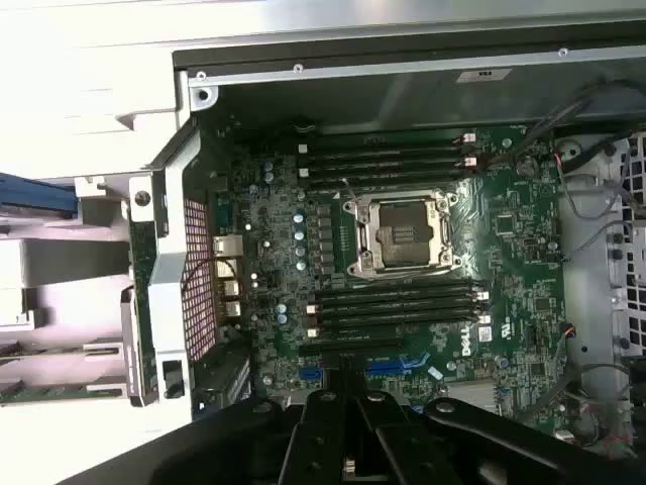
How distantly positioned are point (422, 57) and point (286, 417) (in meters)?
0.20

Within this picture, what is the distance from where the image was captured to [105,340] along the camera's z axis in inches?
13.97

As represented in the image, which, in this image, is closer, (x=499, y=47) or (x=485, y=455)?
(x=485, y=455)

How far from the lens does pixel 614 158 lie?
1.217 ft

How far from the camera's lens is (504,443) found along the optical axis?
3.42 inches

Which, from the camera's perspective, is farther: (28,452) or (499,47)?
(28,452)

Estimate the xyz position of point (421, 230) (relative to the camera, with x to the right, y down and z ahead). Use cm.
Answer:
(8.8, -1.5, 35.1)

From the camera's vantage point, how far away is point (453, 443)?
0.10 m

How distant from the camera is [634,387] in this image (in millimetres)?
325

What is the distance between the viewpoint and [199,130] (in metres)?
0.22

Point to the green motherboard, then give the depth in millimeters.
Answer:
(271, 207), 353 millimeters

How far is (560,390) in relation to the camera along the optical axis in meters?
0.34

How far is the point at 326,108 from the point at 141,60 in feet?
0.42

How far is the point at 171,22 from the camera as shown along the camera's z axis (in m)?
0.20

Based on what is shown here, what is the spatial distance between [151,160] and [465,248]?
0.27 metres

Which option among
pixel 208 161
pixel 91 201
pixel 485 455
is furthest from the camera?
pixel 91 201

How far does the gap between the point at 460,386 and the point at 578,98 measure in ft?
0.80

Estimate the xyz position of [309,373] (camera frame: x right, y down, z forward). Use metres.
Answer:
(-0.011, 0.111, 0.351)
